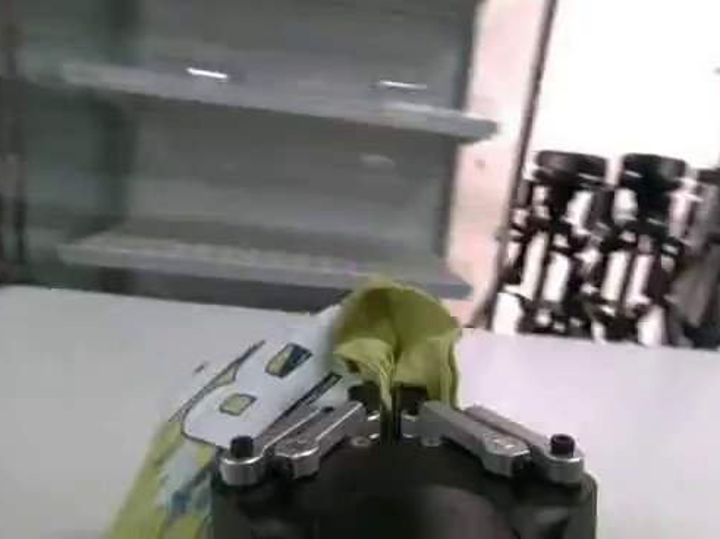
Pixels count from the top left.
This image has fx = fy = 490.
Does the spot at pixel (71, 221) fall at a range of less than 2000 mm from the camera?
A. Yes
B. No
A. Yes
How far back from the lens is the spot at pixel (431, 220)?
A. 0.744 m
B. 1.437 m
B. 1.437 m
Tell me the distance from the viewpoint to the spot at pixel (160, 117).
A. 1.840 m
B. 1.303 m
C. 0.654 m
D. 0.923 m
B. 1.303 m
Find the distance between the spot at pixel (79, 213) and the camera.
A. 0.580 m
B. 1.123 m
B. 1.123 m
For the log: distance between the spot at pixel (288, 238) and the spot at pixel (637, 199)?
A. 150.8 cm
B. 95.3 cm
B. 95.3 cm
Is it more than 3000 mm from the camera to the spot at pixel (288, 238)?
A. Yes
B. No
B. No
